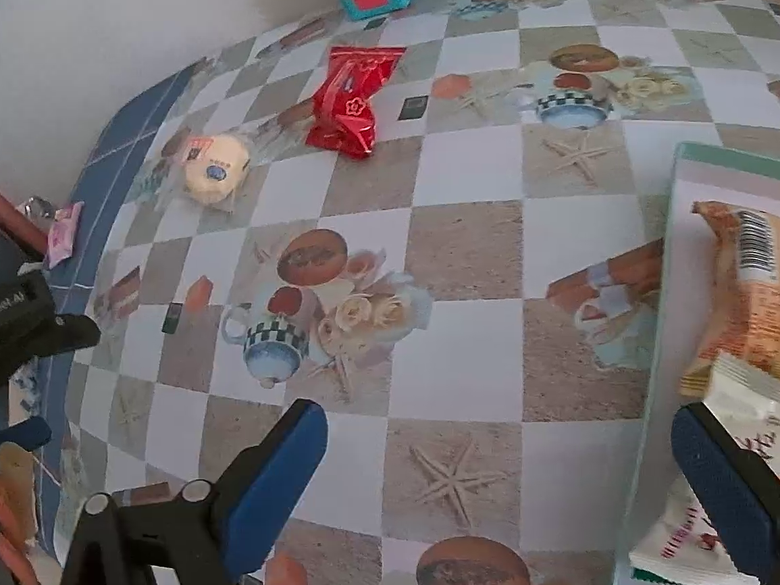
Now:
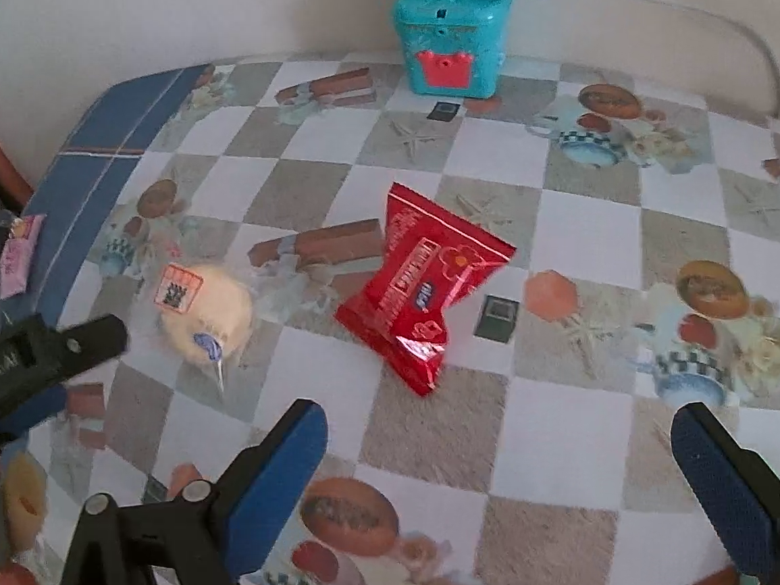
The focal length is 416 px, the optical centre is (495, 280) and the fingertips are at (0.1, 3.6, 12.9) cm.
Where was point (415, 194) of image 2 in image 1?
[345, 48]
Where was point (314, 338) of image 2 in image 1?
[292, 160]
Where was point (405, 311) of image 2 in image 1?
[338, 96]
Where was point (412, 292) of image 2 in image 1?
[342, 85]
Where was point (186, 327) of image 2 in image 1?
[201, 169]
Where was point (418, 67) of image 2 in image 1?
[349, 0]
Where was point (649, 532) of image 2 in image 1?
[555, 214]
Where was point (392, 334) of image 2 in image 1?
[334, 117]
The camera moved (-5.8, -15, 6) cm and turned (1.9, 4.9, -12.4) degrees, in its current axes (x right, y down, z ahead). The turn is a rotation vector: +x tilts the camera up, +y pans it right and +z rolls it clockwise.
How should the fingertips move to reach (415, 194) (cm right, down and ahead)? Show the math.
In image 1: (345, 48)
Lens distortion: too large to triangulate
Depth by eye: about 20.8 cm
Right of the camera = (x - centre x) * depth / focal length = (415 - 495) * 20.8 / 416 = -4.0 cm
Down from the camera = (y - centre y) * depth / focal length = (194 - 280) * 20.8 / 416 = -4.3 cm
From the fingertips = (right, down, depth) - fingertips = (-4.0, -4.3, 20.8) - (0.1, 3.6, 12.9) = (-4.1, -7.9, 7.9) cm
If I closed now, would that point be between the fingertips? no
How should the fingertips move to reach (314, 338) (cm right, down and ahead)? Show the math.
In image 1: (292, 160)
Lens distortion: too large to triangulate
Depth by eye: about 21.4 cm
Right of the camera: about -10.1 cm
Down from the camera: about 3.2 cm
From the fingertips = (right, down, depth) - fingertips = (-10.1, 3.2, 21.4) - (0.1, 3.6, 12.9) = (-10.2, -0.4, 8.5) cm
If I closed now, would that point be between the fingertips? no
